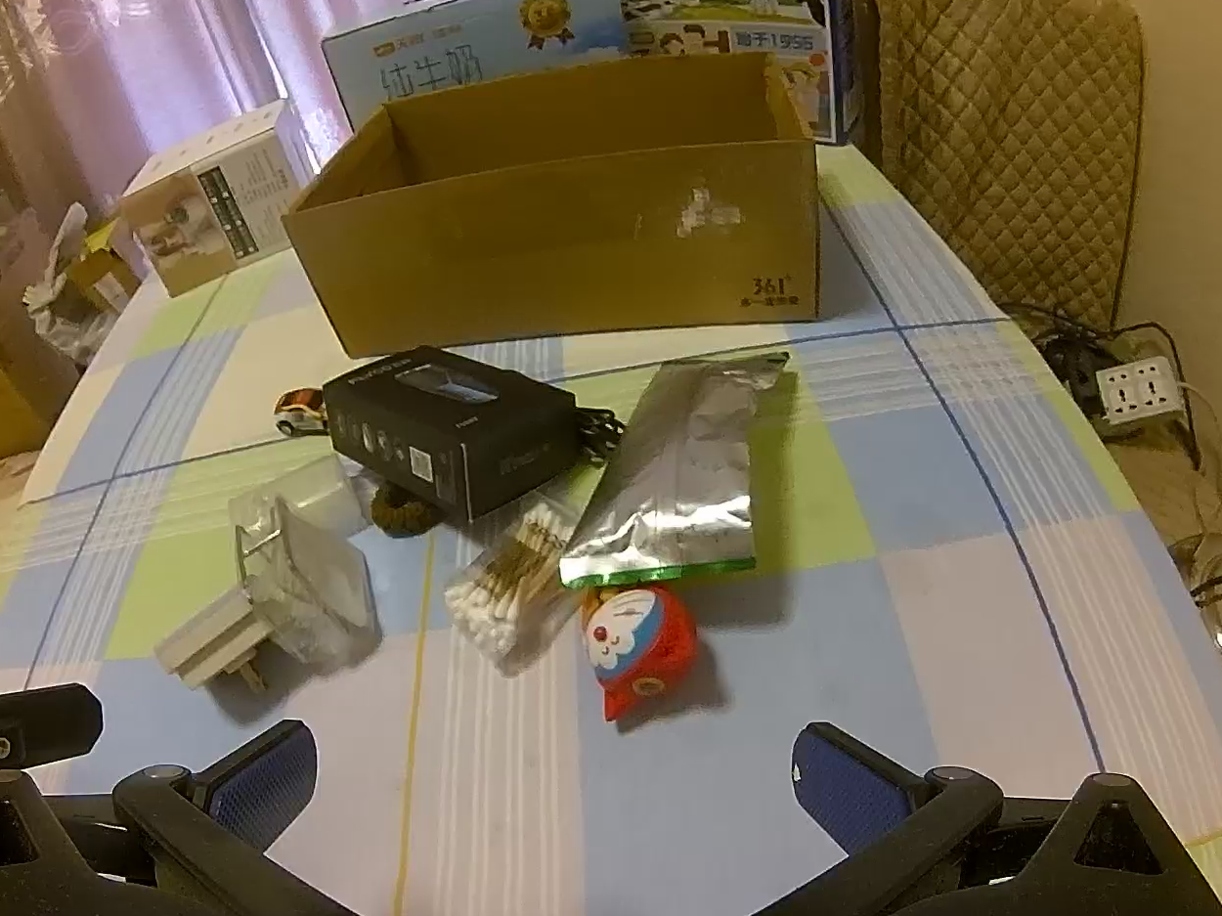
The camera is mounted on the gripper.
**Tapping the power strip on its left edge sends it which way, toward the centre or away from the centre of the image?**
away from the centre

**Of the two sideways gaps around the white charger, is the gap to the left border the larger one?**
no

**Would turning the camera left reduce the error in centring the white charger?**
yes

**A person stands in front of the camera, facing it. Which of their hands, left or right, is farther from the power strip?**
right

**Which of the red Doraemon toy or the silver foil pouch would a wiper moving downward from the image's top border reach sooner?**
the silver foil pouch

